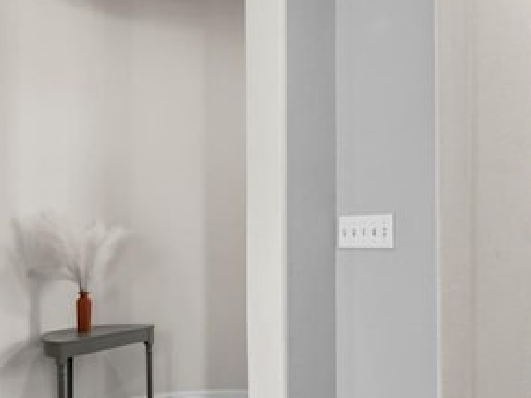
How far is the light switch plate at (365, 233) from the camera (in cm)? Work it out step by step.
Edges: (337, 231), (394, 231)
True span ~ 19.2 cm
Apparent span = 394 - 337 = 57 px
Focal length ~ 600 px
Distance from the camera = focal length * true span / apparent span = 600 * 19.2 / 57 = 202.1 cm
